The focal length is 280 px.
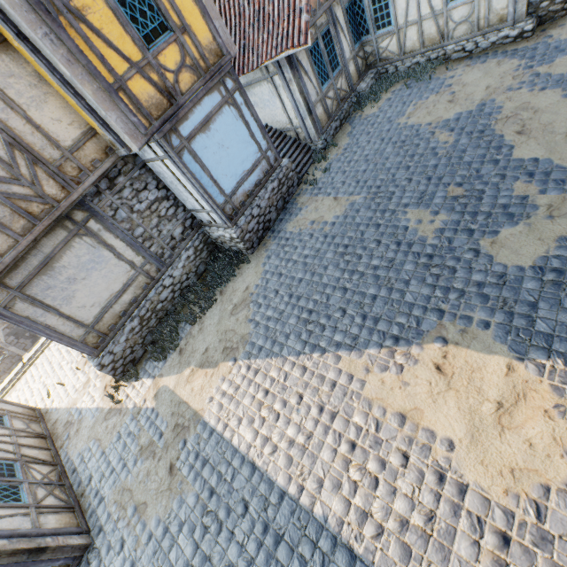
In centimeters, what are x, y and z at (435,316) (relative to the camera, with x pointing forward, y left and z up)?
(522, -280, -61)

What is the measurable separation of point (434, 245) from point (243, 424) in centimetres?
548

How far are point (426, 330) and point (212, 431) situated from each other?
4.77m

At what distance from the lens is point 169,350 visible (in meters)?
8.04

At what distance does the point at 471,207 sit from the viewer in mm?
6195

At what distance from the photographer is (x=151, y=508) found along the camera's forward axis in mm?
5641

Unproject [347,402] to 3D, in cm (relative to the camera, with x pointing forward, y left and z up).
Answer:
(507, -115, -213)

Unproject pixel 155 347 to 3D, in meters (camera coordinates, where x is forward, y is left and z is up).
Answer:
(8.27, 3.73, -1.87)

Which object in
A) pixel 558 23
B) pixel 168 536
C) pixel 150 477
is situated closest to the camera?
pixel 168 536

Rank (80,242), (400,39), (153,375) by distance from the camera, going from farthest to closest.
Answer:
(400,39)
(153,375)
(80,242)

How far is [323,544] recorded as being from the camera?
4105 mm

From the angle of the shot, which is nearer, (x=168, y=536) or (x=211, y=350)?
(x=168, y=536)

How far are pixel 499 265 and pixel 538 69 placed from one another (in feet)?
22.1

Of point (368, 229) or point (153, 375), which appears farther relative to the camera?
point (153, 375)

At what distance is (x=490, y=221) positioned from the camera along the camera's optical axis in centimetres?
581

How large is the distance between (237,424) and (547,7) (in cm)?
1441

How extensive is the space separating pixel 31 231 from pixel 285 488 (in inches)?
275

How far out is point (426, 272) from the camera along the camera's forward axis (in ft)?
19.1

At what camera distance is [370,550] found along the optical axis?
12.6 feet

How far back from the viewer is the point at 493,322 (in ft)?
15.5

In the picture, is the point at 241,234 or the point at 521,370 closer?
the point at 521,370

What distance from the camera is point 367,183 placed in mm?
8305

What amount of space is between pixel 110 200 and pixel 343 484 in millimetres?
8086
